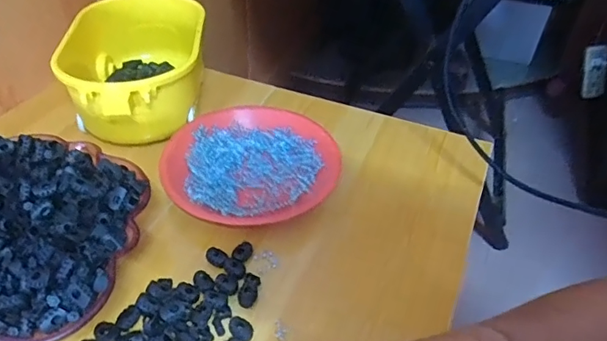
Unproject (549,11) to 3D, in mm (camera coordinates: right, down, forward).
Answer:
(742, -484, 1519)

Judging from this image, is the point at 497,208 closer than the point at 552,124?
Yes

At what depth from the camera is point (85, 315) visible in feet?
1.186

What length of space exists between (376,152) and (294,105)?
0.178 metres

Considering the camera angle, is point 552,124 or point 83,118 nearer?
point 83,118

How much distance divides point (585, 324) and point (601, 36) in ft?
5.331

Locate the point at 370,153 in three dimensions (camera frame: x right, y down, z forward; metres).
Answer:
(0.079, -0.020, 0.581)

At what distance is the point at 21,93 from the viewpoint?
643mm

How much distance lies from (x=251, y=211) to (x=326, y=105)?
0.762ft

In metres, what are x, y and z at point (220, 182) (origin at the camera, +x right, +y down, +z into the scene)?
(-0.091, 0.013, 0.532)

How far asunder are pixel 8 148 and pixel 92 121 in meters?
0.111

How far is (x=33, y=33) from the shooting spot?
25.38 inches

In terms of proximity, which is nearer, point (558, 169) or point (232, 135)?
point (232, 135)

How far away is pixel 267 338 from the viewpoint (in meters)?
0.413

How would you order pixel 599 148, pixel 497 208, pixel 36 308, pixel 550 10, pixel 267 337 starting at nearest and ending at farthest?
1. pixel 36 308
2. pixel 267 337
3. pixel 497 208
4. pixel 599 148
5. pixel 550 10

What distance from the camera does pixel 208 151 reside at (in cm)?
56.0

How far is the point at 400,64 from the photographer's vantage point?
1455mm

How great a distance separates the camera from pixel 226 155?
1.827ft

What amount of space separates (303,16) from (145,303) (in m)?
1.131

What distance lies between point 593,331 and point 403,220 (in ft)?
0.694

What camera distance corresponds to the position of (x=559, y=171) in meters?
1.428

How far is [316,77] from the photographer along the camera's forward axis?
5.195ft

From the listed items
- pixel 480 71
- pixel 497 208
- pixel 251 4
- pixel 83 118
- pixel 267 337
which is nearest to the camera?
pixel 267 337
